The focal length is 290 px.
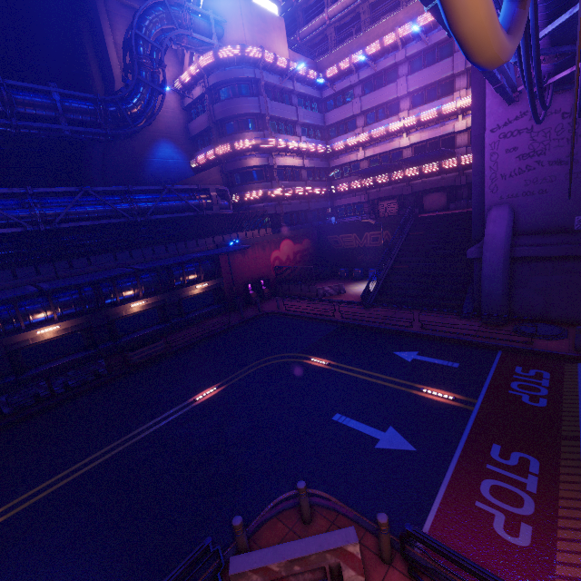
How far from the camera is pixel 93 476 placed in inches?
377

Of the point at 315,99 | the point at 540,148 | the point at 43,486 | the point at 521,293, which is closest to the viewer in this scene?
the point at 43,486

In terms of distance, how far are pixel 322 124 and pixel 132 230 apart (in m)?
26.1

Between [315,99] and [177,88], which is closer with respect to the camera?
[177,88]

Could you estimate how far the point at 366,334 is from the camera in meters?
17.3

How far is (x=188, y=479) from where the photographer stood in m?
8.86

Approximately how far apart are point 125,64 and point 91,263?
16.4m

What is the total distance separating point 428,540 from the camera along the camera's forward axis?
5.05m

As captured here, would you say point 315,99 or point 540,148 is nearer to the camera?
point 540,148

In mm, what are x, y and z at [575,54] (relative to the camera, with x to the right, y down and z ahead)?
(9667, -8033, 9867)

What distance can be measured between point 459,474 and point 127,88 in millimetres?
31042

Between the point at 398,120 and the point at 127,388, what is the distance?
3299cm

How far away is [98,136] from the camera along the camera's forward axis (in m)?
21.0

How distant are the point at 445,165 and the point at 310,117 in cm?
1574

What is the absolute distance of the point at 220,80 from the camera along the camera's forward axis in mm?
26922

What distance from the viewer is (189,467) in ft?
30.5

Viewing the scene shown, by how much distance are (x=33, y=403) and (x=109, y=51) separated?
2954 cm

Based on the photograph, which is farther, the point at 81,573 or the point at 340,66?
the point at 340,66

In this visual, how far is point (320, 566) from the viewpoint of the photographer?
18.0 feet

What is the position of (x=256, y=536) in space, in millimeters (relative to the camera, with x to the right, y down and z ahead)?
(-790, 5720, 6742)

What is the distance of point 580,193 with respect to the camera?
13383 mm

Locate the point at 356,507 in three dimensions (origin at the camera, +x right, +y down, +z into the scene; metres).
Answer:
(1.64, 5.43, 7.26)

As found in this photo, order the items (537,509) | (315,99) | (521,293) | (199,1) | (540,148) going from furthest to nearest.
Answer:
1. (315,99)
2. (199,1)
3. (521,293)
4. (540,148)
5. (537,509)
